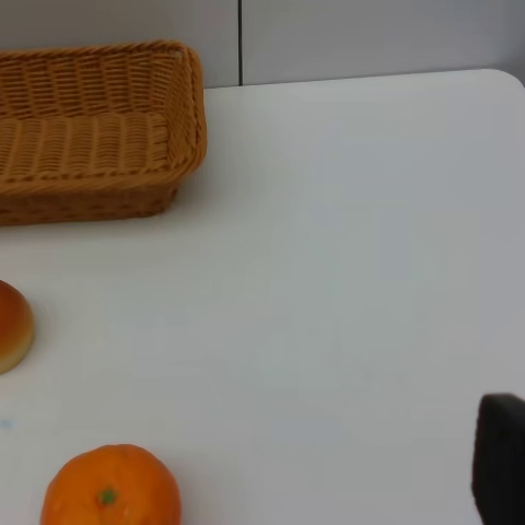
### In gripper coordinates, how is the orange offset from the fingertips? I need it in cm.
left: 4.6 / down: 14.8 / forward: 15.9

